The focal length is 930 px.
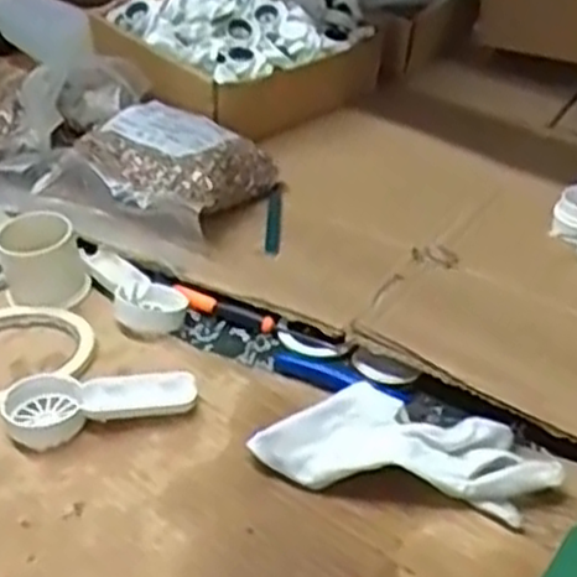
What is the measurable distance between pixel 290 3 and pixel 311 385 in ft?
1.337

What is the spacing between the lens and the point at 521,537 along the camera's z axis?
48.5 cm

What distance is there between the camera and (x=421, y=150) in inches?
32.03

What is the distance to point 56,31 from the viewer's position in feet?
3.246

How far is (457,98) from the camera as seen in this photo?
35.39 inches

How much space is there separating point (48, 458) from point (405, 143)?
438mm

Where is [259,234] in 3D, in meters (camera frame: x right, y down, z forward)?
(-0.022, -0.040, 0.696)

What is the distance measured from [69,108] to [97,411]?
0.288 m

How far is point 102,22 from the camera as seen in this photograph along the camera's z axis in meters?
0.816

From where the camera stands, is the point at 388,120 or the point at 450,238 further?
the point at 388,120

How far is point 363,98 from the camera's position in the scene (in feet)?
2.867

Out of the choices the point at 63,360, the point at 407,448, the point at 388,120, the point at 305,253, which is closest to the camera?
the point at 407,448

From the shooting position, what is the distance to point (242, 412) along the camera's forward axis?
21.87 inches

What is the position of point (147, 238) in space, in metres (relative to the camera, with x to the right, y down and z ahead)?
(-0.100, -0.035, 0.667)

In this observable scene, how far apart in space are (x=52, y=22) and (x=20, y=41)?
39 millimetres

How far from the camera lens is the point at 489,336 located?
607 mm

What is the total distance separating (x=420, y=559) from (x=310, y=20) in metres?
0.523

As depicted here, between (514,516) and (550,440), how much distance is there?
0.064 metres

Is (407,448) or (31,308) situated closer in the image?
(407,448)

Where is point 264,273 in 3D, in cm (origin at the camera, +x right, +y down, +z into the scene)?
(-1.7, -1.1, 66.0)

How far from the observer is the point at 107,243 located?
0.681 metres

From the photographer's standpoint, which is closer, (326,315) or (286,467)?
(286,467)

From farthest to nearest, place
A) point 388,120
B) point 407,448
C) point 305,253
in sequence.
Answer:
1. point 388,120
2. point 305,253
3. point 407,448
